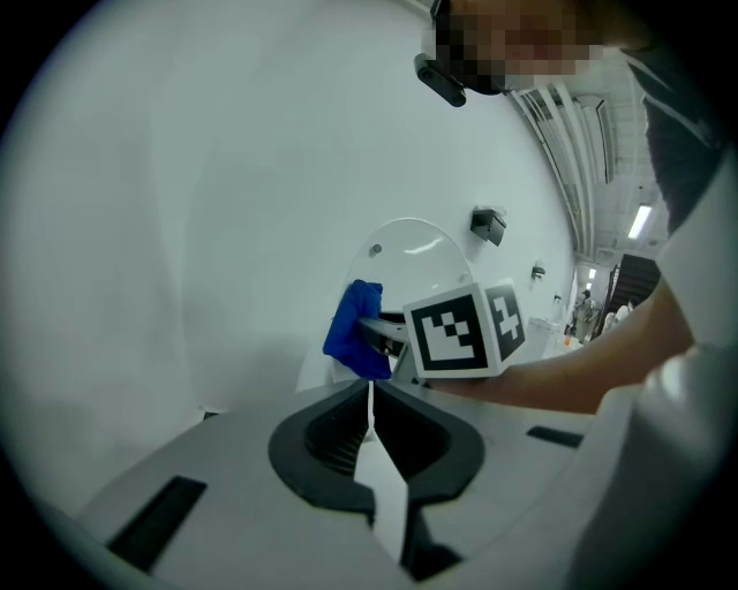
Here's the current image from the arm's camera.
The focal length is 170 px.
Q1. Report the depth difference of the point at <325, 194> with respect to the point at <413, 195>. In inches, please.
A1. About -4.7 inches.

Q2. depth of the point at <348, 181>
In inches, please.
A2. Estimated at 19.1 inches.

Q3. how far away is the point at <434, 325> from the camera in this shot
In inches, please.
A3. That's 4.9 inches.

